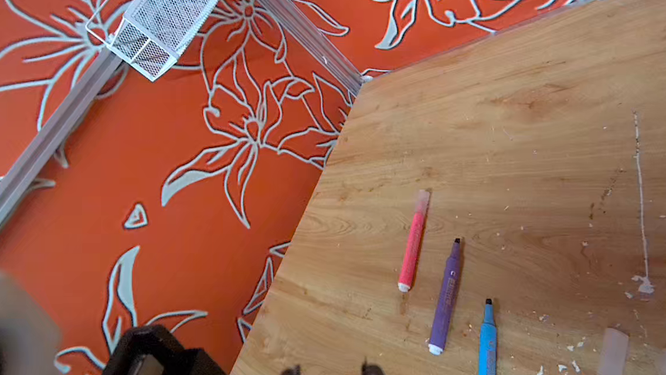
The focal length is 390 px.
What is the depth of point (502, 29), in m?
0.662
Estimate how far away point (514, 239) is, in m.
0.423
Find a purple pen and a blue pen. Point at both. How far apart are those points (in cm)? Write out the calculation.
Purple pen: pixel (444, 311), depth ≈ 42.8 cm
Blue pen: pixel (487, 355), depth ≈ 36.8 cm
Gap across the image ≈ 2.8 cm
Depth gap = 42.8 - 36.8 = 6.0 cm
Total distance = √(gap across the image² + depth gap²) = √(2.8² + 6.0²) = 6.6 cm
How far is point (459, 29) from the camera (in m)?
0.703
